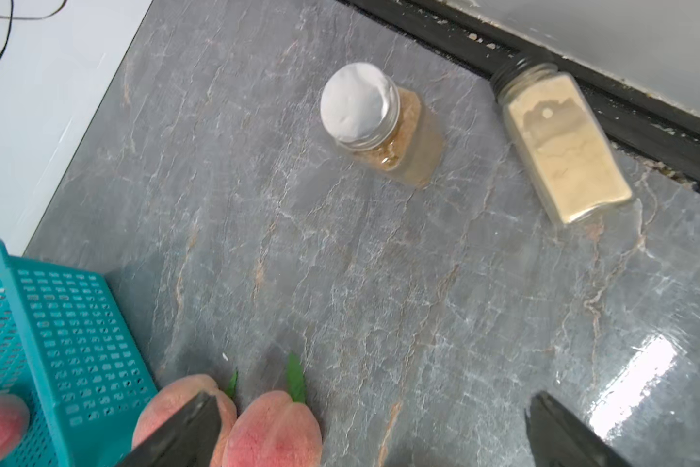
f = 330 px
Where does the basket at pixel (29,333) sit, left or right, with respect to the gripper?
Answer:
left
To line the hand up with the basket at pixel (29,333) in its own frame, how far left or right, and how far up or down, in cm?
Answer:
29.8 to the left / 13.8 down
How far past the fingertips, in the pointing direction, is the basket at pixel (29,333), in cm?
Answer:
13.1
